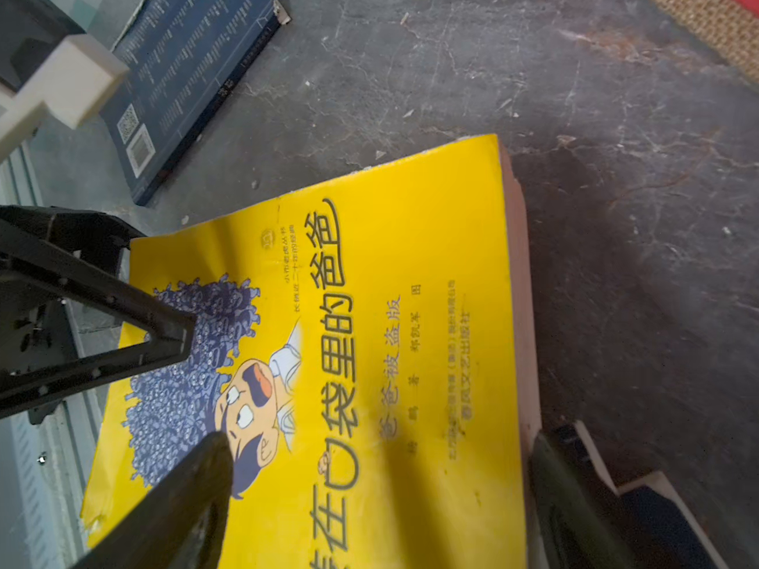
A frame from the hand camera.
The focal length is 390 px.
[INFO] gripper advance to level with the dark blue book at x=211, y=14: 27.3cm
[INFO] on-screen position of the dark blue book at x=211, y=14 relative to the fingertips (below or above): above
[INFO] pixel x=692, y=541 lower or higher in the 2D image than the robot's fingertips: lower
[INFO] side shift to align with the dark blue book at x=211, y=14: 13.3cm left
